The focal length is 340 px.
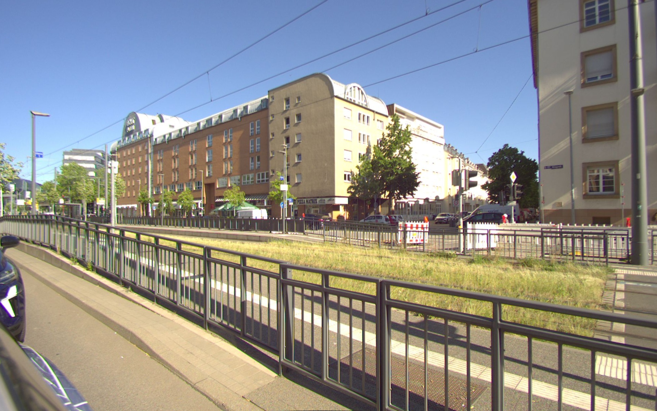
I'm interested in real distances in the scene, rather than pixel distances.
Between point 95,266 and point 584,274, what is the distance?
34.5 feet

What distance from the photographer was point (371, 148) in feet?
161

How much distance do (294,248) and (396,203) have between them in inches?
1763

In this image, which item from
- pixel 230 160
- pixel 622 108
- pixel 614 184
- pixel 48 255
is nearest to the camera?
pixel 48 255

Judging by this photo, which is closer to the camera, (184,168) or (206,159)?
(206,159)

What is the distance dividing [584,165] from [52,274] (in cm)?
2459

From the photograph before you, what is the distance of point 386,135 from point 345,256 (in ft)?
142

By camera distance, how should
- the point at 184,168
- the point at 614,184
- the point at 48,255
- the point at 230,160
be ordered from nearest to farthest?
1. the point at 48,255
2. the point at 614,184
3. the point at 230,160
4. the point at 184,168

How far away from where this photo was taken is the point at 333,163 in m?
43.0

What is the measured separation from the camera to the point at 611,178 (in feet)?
74.2

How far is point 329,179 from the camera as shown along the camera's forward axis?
43526 millimetres

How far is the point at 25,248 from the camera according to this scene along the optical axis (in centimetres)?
1144

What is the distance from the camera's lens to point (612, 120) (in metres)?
19.0

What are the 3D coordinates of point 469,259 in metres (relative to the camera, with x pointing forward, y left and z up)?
(10.49, -4.48, -1.63)

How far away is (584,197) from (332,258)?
57.5ft

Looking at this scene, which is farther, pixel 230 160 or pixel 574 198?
pixel 230 160

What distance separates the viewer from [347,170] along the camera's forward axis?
44.9 meters

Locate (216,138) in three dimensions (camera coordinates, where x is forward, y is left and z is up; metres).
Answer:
(62.69, 19.58, 11.82)

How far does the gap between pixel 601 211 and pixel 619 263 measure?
1188 centimetres

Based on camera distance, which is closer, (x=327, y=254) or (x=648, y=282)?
(x=648, y=282)

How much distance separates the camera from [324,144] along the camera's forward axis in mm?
44006

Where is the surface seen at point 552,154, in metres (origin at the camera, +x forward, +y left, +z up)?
(20.73, -13.90, 2.95)

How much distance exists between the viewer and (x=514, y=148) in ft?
177
